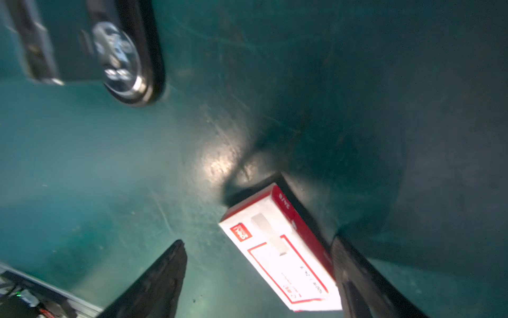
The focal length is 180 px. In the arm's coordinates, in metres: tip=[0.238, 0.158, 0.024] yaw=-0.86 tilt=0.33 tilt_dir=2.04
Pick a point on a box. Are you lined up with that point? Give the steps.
Box: pixel (263, 225)
Where the gripper would land: (254, 243)
Error right in the image ≈ 0.004 m
Error up in the image ≈ 0.012 m
Image right, in the arm's axes = (cos(yaw), sin(yaw)) = (cos(-0.86), sin(-0.86)) = (0.652, -0.758)
Image up, in the arm's axes = (-sin(yaw), cos(yaw)) = (0.758, 0.652)
Move = error right × image right + error up × image up = 0.004 × (0.652, -0.758) + 0.012 × (0.758, 0.652) = (0.012, 0.005) m
New position = tip + move = (0.238, 0.158) + (0.012, 0.005) = (0.250, 0.163) m
Length of the move = √(0.012² + 0.005²) = 0.013 m
Lined up (within 0.02 m)? 0.013 < 0.02, so yes
